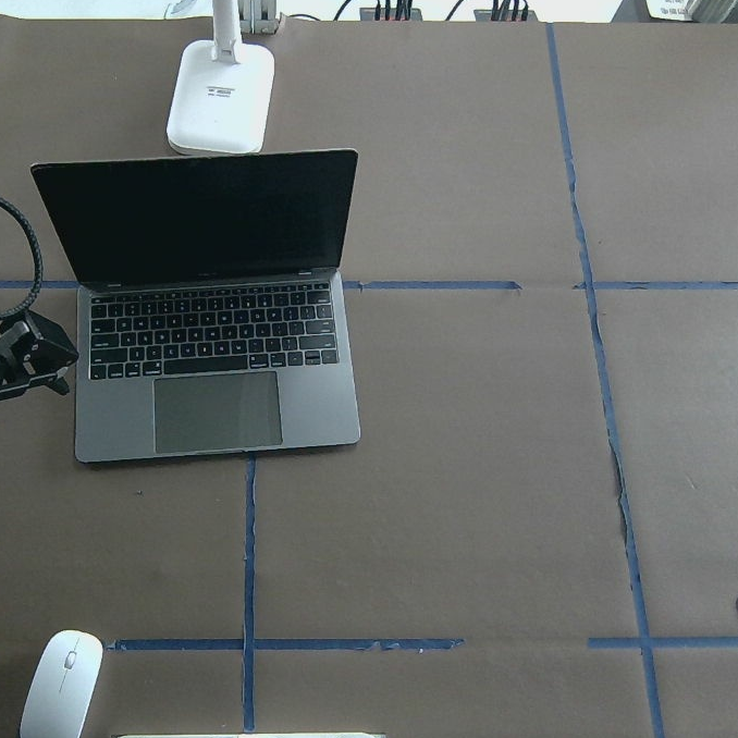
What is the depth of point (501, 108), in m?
0.99
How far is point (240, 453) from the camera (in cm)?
82.3
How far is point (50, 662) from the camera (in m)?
0.73
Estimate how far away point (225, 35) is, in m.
0.95
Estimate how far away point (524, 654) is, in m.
0.76
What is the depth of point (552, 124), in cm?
98.2
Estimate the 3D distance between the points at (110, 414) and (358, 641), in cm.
35.1
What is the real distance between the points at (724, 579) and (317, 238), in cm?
57.3
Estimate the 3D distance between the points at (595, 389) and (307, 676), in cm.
44.6
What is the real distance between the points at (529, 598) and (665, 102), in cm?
67.1
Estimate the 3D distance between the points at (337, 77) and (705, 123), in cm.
47.9
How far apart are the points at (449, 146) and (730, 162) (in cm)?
36.0
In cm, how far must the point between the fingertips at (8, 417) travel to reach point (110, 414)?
26.6
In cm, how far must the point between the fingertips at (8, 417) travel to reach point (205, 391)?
30.1
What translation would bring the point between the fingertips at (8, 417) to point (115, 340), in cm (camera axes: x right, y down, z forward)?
2.0, -7.1, 29.6
